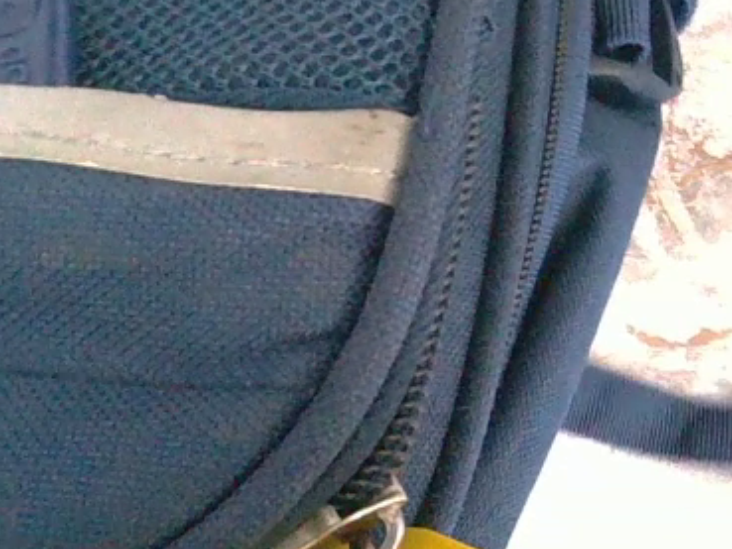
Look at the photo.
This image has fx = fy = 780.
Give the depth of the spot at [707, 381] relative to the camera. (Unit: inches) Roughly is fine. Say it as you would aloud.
ten inches
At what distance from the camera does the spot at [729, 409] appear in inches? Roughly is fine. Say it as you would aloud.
ten inches
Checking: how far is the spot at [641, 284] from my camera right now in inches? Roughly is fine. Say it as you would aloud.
ten inches
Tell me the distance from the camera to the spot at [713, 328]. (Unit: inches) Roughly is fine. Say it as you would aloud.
ten inches
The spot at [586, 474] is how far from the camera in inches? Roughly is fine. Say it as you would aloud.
nine inches
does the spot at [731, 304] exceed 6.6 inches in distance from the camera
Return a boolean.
true
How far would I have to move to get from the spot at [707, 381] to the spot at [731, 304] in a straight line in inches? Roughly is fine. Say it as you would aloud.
one inch
